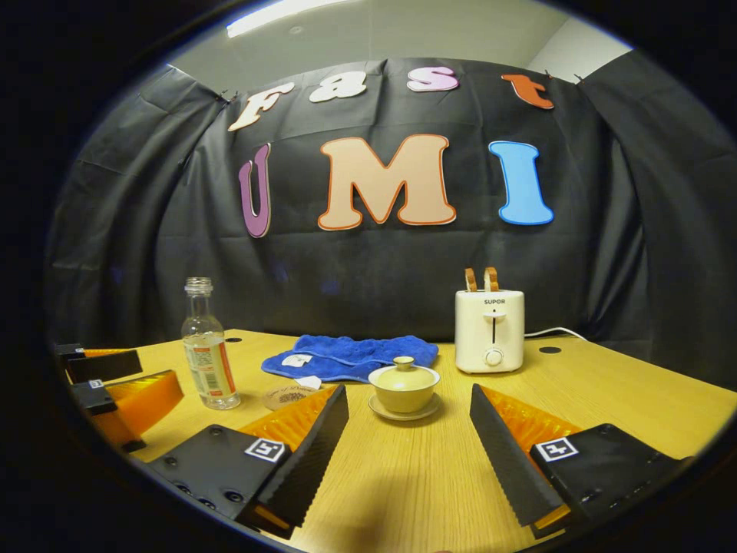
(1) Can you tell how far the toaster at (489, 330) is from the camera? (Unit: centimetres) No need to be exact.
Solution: 37 centimetres
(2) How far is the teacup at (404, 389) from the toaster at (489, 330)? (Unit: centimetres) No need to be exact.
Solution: 21 centimetres
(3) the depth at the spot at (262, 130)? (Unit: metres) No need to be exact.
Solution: 0.75 metres
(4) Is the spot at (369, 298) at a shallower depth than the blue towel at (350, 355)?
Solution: No
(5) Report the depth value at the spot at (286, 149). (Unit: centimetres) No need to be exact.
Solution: 71 centimetres
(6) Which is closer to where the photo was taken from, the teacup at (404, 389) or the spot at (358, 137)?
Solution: The teacup at (404, 389)
